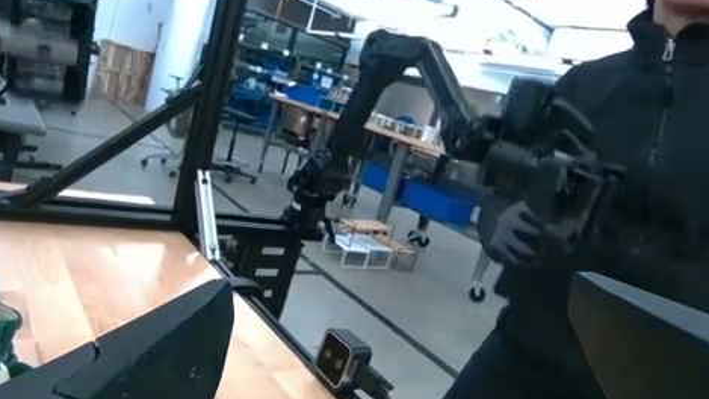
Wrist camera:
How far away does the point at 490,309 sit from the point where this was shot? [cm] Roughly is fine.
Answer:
348 cm
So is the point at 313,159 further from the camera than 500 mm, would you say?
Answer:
yep
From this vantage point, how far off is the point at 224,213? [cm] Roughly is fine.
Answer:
87 cm
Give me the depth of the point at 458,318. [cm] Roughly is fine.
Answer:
317 cm
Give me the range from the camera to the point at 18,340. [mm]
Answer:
402 mm
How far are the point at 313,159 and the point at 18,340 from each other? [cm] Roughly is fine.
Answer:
58 cm
